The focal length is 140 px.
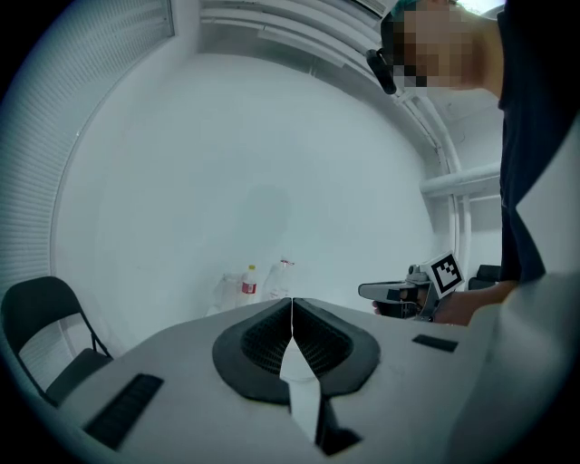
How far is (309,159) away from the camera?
2.476 ft

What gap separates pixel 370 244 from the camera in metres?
0.89

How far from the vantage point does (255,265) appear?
0.62 metres

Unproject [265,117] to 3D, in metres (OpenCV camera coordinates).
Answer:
(-0.149, -0.690, 0.677)

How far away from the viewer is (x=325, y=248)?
2.495 ft

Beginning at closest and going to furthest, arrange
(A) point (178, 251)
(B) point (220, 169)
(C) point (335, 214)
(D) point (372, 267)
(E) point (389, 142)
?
(A) point (178, 251)
(B) point (220, 169)
(C) point (335, 214)
(D) point (372, 267)
(E) point (389, 142)

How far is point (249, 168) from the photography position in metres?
0.64

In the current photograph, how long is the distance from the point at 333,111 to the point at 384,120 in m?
0.83

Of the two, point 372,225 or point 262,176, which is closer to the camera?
point 262,176

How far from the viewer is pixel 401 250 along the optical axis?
3.379ft

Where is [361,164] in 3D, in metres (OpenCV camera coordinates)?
(0.529, -0.505, 0.901)

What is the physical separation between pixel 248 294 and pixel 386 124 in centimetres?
202.5

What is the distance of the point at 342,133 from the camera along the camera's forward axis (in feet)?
2.83

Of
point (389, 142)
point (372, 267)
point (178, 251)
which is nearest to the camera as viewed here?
point (178, 251)

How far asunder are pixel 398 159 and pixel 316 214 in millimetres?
1232

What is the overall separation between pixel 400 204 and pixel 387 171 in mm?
322

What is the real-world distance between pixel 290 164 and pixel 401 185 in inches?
45.82

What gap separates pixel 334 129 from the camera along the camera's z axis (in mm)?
840

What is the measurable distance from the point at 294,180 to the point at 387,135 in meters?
1.30

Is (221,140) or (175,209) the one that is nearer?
(175,209)

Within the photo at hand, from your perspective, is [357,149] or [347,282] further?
[357,149]

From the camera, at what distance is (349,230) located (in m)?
0.82

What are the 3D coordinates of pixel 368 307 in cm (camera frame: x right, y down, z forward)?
(58.7, 57.7, 87.3)
